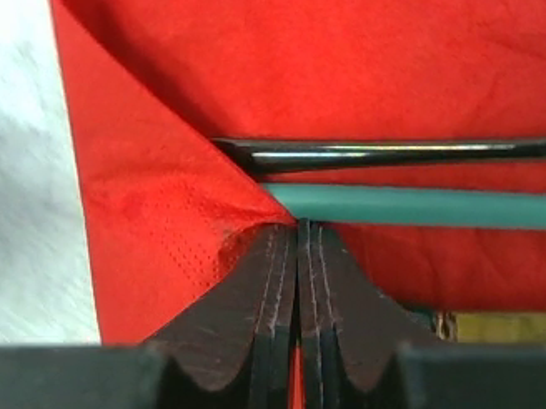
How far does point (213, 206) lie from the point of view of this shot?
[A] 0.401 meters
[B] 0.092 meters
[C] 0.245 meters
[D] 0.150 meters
[D] 0.150 meters

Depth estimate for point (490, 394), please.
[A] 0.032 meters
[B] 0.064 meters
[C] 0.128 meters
[A] 0.032 meters

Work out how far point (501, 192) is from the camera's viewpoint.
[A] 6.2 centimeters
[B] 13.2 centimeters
[B] 13.2 centimeters

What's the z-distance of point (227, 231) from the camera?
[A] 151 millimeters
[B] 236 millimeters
[A] 151 millimeters

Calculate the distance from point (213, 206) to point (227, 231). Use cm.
0.6 centimeters.

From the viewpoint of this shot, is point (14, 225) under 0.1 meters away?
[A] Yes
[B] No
[B] No

